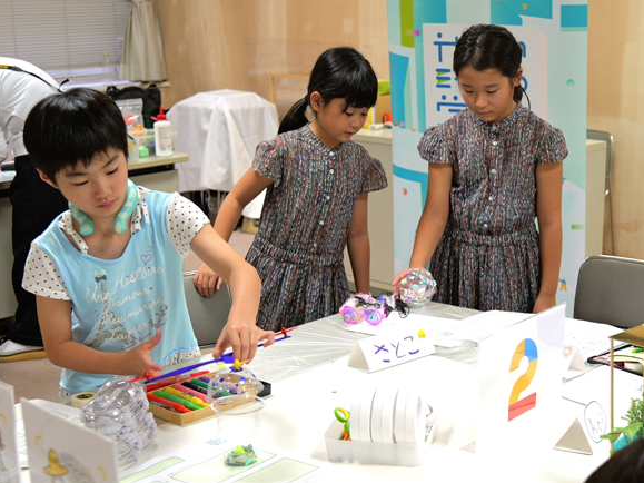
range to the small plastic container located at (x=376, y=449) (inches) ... 70.7
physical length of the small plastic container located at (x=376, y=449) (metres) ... 0.129
